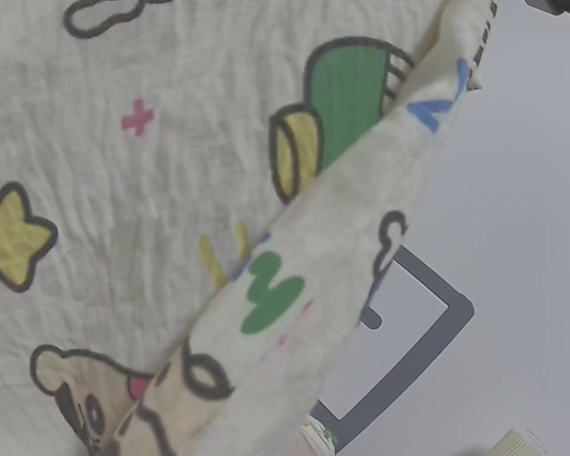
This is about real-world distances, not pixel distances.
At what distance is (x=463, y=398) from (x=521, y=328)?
0.212m

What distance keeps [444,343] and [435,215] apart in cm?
31.0

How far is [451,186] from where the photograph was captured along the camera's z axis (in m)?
0.796

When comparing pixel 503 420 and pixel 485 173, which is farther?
pixel 485 173

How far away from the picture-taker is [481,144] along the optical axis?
2.549 ft

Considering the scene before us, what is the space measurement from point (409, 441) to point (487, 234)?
533 mm

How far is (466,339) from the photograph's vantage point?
671 millimetres

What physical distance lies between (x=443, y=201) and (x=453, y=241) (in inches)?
4.09

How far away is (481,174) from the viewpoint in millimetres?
767

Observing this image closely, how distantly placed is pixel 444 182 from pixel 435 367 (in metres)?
0.454

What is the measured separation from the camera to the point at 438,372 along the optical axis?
26.35 inches

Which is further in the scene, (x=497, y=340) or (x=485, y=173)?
(x=485, y=173)

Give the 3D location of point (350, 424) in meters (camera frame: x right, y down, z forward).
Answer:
(0.173, 0.460, 0.674)

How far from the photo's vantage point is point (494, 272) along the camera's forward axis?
0.699m

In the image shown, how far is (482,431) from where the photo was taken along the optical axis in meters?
0.611

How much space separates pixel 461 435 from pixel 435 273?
0.398 m

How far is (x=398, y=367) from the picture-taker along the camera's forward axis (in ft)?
2.272

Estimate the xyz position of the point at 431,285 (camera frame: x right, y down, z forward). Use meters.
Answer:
(0.351, 0.123, 0.736)

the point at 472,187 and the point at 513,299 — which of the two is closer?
the point at 513,299

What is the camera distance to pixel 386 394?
2.225 feet

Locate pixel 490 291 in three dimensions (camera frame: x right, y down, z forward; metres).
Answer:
(0.485, 0.125, 0.689)
